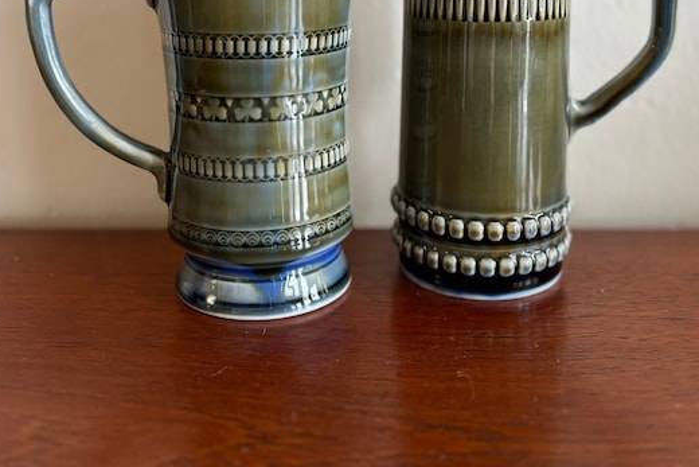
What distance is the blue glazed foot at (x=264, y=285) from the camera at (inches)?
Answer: 18.5 in.
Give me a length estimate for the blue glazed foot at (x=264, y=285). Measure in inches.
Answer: 2.4 in.
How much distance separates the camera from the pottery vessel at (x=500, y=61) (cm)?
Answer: 47.0 cm.
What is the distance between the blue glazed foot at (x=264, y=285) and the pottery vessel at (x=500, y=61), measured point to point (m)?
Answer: 0.117 m.
